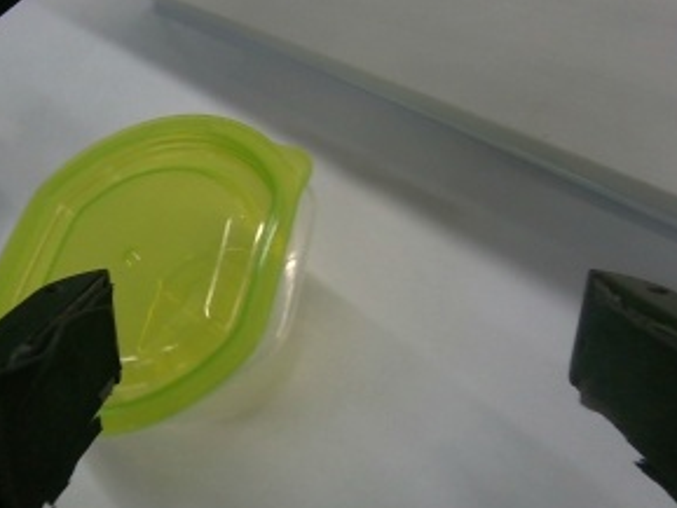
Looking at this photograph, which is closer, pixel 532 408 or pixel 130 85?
pixel 532 408

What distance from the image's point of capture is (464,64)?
208 millimetres

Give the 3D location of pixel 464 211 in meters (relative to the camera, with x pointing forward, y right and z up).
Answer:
(0.195, 0.047, 0.016)

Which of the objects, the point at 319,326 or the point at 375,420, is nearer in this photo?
the point at 375,420

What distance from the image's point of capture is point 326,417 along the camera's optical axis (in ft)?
0.561

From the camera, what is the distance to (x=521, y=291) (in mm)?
175

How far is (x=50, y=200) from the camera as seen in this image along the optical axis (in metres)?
0.164

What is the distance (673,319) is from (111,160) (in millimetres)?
158

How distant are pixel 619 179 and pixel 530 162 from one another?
0.108 ft

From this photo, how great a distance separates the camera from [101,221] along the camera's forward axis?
161 mm

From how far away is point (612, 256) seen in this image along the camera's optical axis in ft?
0.565

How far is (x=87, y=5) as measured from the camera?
35.4 centimetres

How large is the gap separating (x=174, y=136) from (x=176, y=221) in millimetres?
29

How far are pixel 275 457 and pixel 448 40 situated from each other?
0.178 meters

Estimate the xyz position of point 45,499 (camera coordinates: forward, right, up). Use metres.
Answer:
(0.065, -0.040, -0.033)

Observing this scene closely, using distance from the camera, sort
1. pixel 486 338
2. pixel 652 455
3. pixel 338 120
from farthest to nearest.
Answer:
pixel 338 120, pixel 486 338, pixel 652 455

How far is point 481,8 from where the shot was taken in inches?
8.78

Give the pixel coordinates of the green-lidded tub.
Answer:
(155,256)
